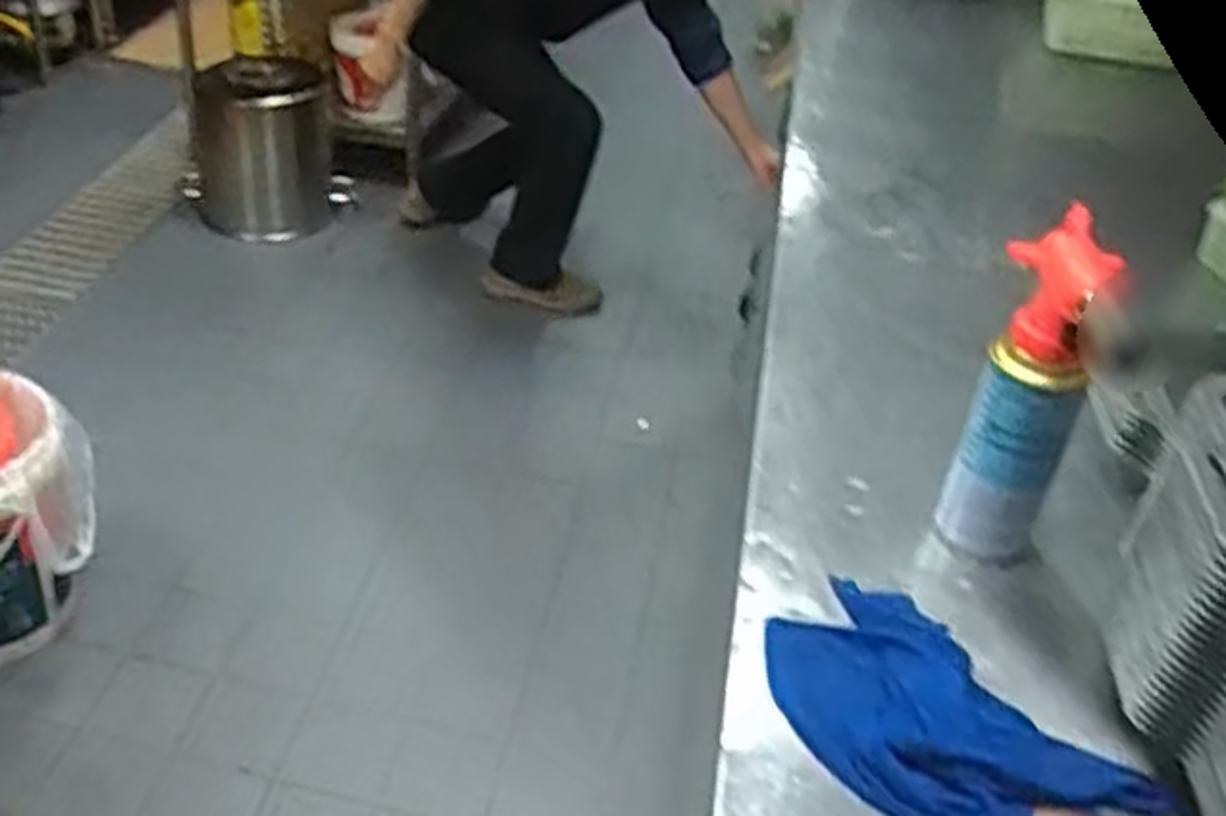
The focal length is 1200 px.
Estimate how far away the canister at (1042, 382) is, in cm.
83.5
